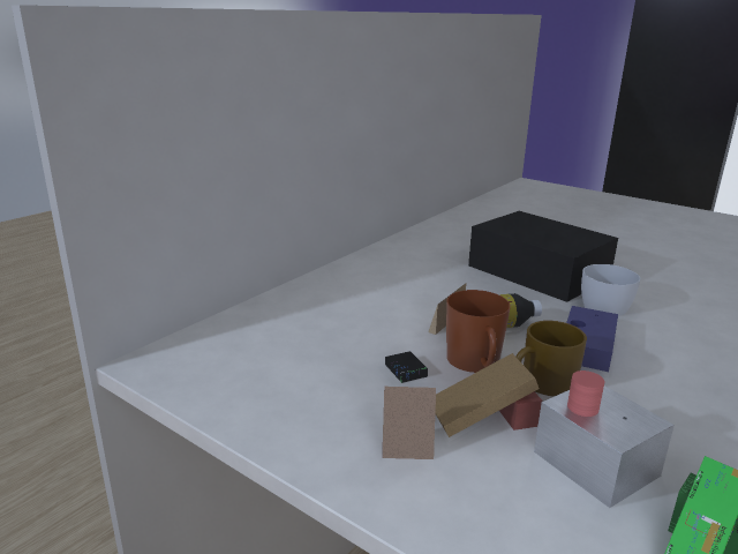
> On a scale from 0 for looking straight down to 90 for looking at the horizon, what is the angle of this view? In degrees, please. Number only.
67
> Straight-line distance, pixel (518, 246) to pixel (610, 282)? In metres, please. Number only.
0.19
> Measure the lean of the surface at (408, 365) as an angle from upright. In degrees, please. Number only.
90
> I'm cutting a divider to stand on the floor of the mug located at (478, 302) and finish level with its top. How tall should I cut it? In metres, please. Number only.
0.10
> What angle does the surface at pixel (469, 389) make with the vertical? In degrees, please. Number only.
65
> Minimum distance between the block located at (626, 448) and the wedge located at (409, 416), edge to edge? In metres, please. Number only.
0.13
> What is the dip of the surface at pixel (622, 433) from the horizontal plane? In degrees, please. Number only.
0
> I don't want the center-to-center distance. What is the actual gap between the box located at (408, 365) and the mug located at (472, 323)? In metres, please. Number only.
0.05
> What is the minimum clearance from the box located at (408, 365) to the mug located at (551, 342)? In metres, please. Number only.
0.13
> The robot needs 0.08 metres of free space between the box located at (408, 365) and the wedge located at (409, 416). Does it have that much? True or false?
True
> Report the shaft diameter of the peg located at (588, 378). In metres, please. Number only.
0.04
